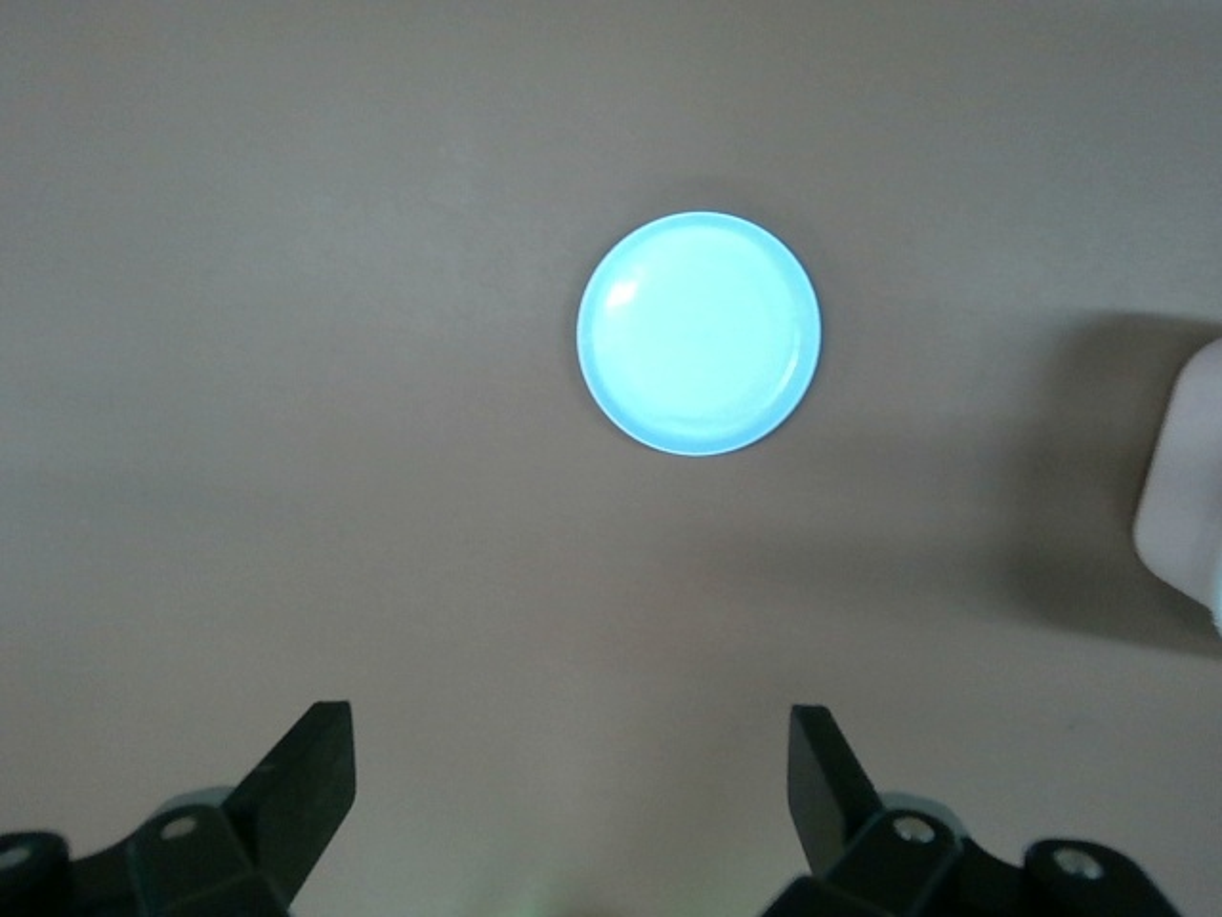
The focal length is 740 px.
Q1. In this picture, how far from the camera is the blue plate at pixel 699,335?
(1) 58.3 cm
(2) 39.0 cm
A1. 1

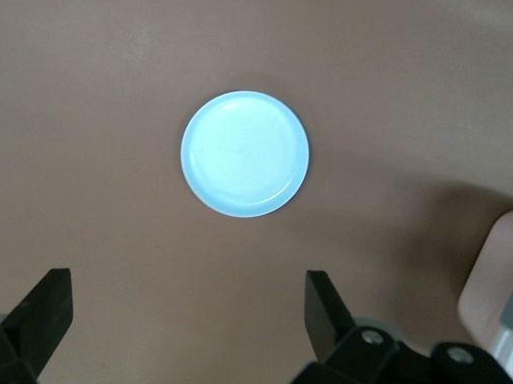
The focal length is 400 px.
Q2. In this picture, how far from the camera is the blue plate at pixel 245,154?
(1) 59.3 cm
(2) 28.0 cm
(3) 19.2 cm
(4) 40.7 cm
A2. 1

